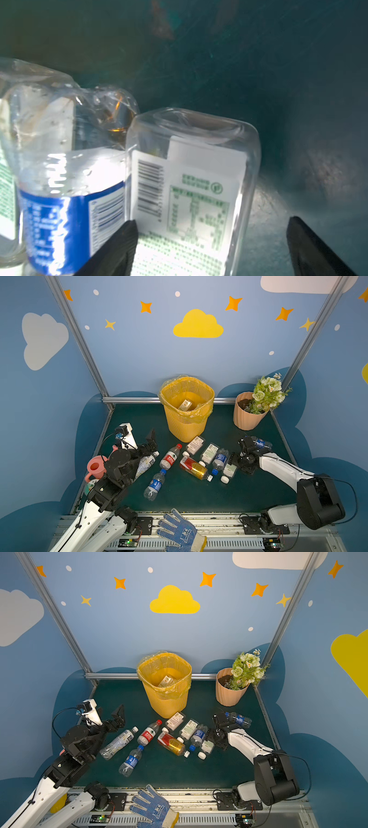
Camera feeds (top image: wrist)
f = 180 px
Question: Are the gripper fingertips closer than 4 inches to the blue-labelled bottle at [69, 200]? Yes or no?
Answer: Yes

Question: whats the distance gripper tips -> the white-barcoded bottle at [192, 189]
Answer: About 2.7 centimetres

